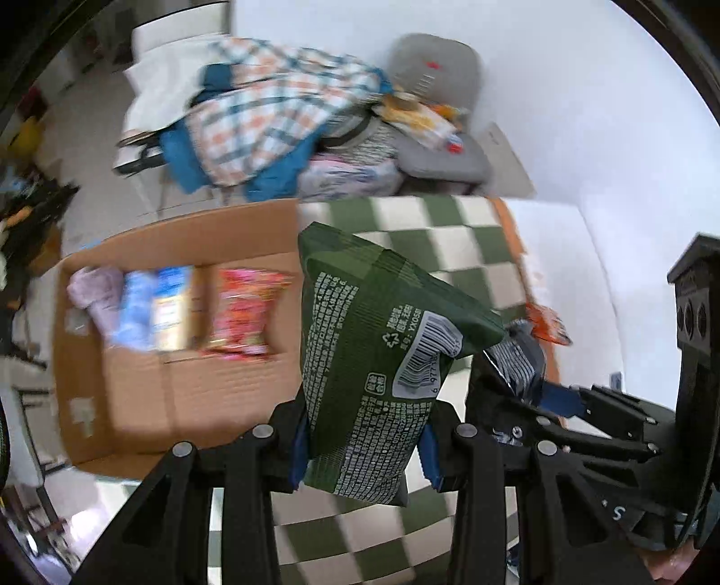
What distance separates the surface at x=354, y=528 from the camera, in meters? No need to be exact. ~0.30 m
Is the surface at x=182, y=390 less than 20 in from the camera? yes
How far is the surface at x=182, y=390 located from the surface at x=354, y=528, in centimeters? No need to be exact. ~30 cm
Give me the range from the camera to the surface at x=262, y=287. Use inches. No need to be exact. ~12 in
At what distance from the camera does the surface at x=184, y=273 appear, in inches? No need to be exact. ~10 in
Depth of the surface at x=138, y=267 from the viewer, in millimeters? ~266 mm
